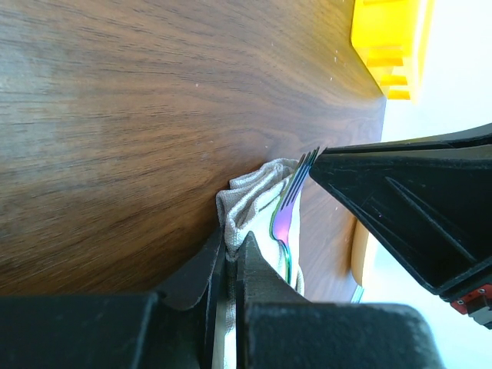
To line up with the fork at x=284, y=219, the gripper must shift right.
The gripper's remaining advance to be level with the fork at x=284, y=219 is 18 mm.
